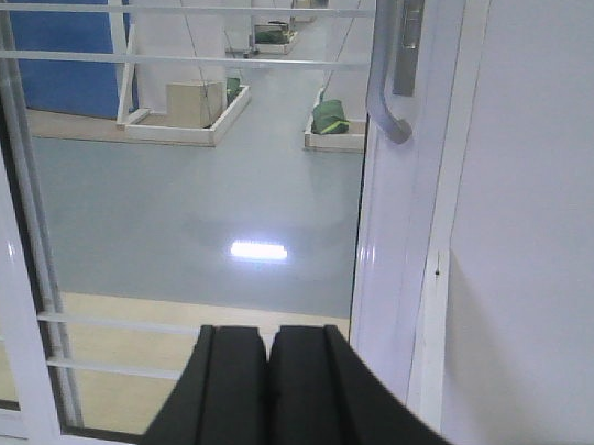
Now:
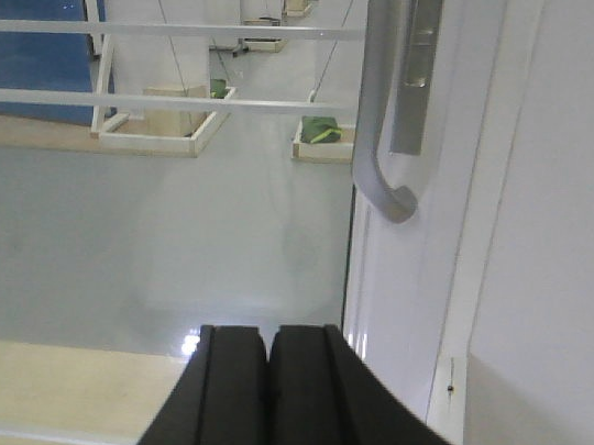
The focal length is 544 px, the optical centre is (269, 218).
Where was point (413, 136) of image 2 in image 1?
[407, 82]
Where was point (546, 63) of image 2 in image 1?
[495, 31]
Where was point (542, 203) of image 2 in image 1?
[498, 131]
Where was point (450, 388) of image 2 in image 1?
[437, 272]
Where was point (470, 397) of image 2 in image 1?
[451, 279]
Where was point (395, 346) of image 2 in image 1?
[397, 242]
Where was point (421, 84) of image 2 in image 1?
[413, 46]
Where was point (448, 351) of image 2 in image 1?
[435, 245]
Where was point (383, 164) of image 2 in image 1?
[388, 100]
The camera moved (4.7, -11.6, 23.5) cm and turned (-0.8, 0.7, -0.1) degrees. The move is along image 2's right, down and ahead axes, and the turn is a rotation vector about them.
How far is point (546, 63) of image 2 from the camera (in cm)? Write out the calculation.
In image 1: (495, 31)
Lens distortion: small
Without the rotation = (495, 31) rotated by (0.8, -0.7, 0.1) degrees = (489, 24)
Shift in x = 489 − 546 = -57 px
Pixels from centre = 489 − 269 = 220 px
Depth = (focal length × move right − pixels from centre × move ahead) ÷ shift = (544 × 4.7 − 220 × 23.5) ÷ (-57) = (2556.8 − 5170) ÷ (-57) = -2613.2 ÷ (-57) = 45.8 cm
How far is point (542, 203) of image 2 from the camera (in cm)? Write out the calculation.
In image 1: (498, 131)
Lens distortion: small
Without the rotation = (498, 131) rotated by (0.8, -0.7, 0.1) degrees = (491, 124)
Shift in y = 124 − 203 = -79 px
Pixels from centre = 124 − 218 = -94 px
Depth = (focal length × move down − pixels from centre × move ahead) ÷ shift = (544 × (-11.6) − (-94) × 23.5) ÷ (-79) = (-6310.4 − (-2209)) ÷ (-79) = -4101.4 ÷ (-79) = 51.9 cm
